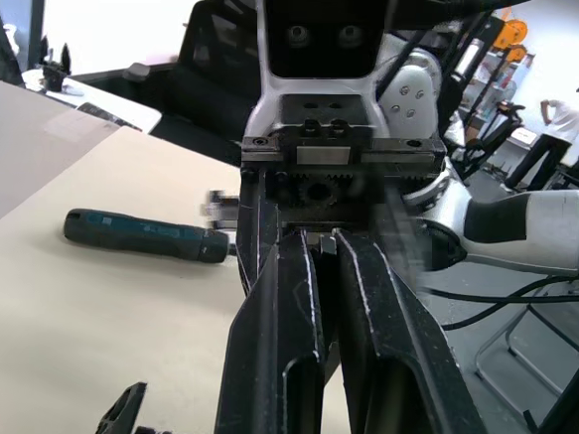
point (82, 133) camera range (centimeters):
59.0
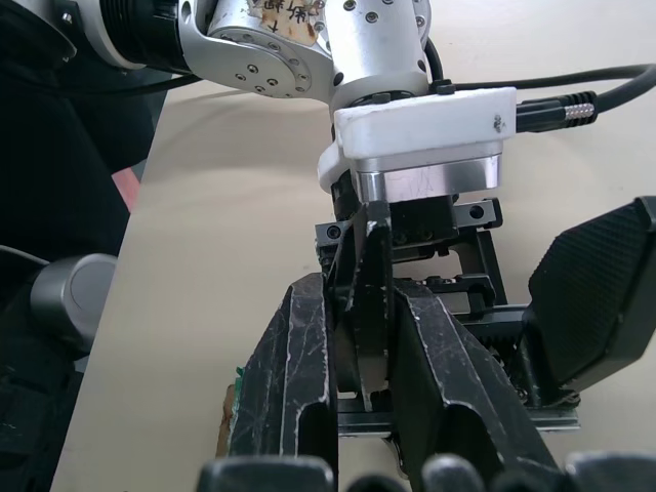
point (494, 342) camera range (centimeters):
13.3
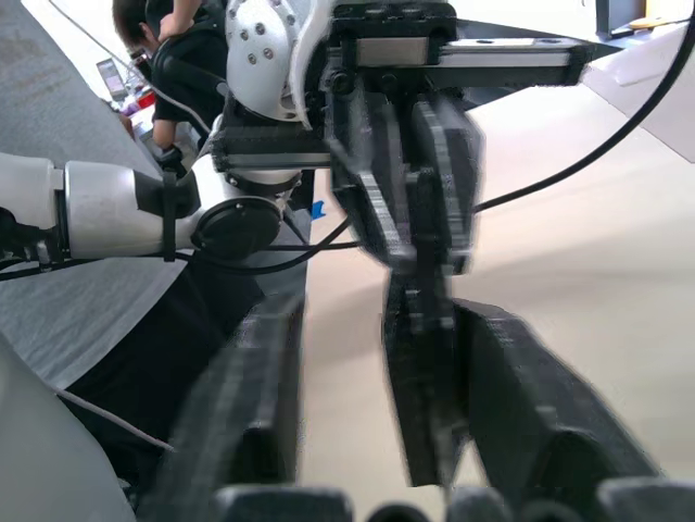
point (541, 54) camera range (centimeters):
12.6
